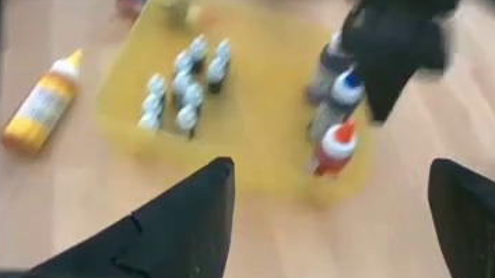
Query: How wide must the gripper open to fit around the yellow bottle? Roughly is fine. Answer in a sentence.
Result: I'd estimate 3 cm.
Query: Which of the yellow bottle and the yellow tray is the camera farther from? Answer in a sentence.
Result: My answer is the yellow tray.
